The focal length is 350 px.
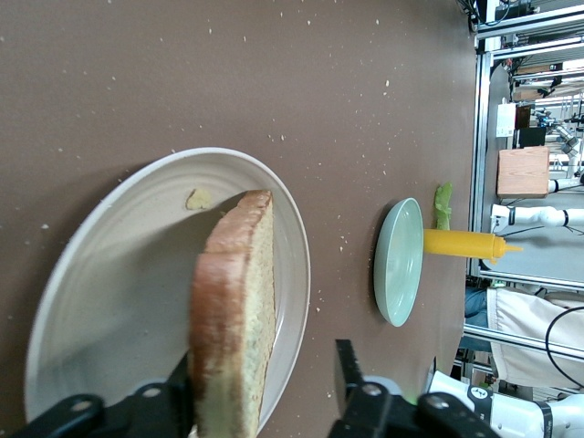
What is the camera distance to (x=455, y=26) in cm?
87.1

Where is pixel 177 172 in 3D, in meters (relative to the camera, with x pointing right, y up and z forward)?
(-0.063, 0.027, 0.190)

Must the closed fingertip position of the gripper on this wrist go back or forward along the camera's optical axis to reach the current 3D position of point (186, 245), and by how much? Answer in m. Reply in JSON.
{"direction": "forward", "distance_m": 0.042}

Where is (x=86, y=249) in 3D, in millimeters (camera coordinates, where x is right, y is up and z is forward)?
(-91, -12, 154)

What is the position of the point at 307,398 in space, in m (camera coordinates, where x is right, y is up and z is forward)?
(0.013, -0.181, 0.364)

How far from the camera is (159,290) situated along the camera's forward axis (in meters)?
0.19

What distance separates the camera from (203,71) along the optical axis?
217 mm

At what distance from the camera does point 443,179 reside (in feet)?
2.86

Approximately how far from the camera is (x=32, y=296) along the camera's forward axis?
147 mm

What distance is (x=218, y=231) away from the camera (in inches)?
5.87

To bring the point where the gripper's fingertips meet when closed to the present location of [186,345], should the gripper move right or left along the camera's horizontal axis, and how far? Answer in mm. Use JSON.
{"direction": "left", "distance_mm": 54}

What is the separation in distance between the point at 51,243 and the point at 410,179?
0.57 meters

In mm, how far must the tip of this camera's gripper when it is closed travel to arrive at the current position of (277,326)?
116

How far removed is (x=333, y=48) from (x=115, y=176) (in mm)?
267

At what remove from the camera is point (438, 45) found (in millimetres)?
731

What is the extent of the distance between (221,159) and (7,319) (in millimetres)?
125

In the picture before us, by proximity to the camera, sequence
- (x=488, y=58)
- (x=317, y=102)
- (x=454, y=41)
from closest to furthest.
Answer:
(x=317, y=102), (x=454, y=41), (x=488, y=58)

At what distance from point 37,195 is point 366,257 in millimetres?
387

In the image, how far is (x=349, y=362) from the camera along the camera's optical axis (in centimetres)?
13.4

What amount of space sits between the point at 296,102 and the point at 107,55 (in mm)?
165

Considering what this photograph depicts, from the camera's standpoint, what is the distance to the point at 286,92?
29.2 centimetres

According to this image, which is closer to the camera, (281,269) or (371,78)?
(281,269)

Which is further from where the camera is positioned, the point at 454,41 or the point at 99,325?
the point at 454,41

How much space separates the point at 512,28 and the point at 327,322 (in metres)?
1.37

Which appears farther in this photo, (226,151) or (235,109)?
(235,109)

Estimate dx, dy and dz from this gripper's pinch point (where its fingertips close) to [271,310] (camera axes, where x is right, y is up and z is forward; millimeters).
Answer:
(-5, 6, 61)

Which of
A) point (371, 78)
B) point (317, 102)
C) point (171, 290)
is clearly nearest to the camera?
point (171, 290)
